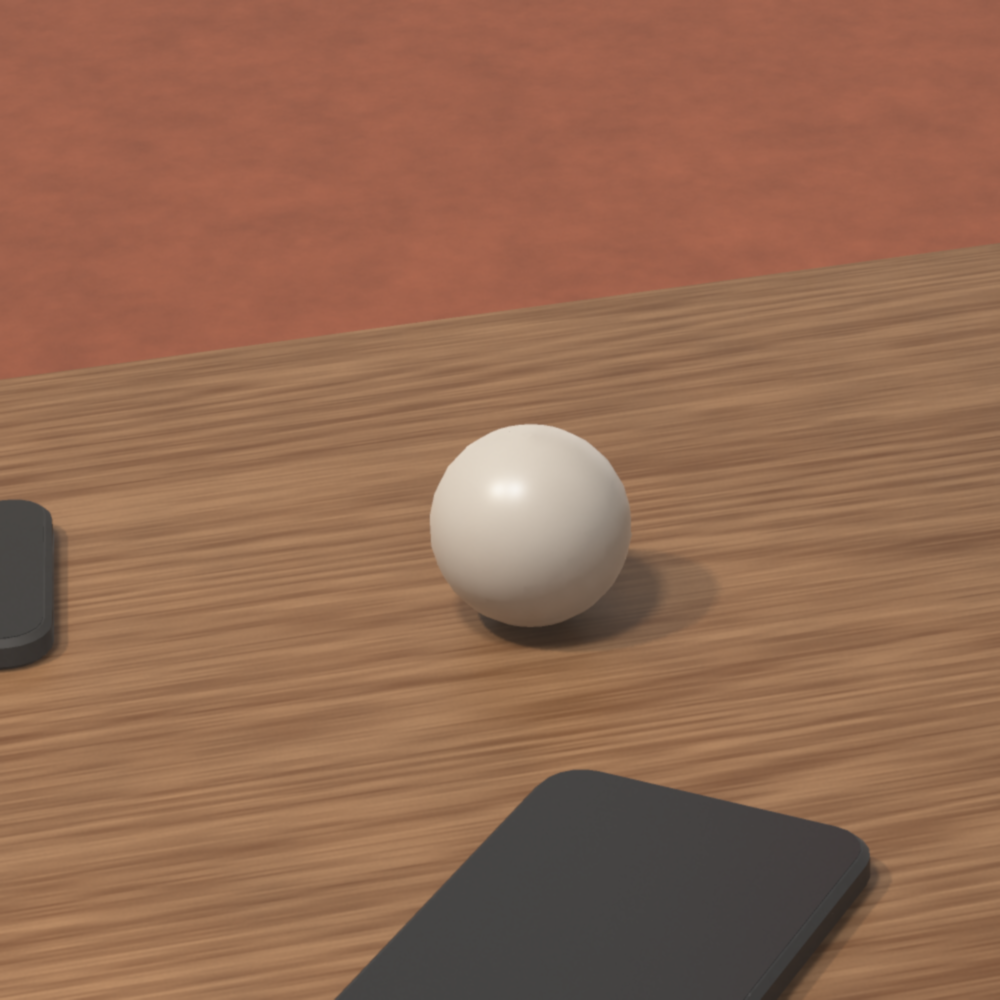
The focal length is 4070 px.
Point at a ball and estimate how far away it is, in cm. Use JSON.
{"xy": [530, 525], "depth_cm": 92.8}
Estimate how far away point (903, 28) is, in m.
3.847
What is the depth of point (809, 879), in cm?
84.0
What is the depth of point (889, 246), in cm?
340.3
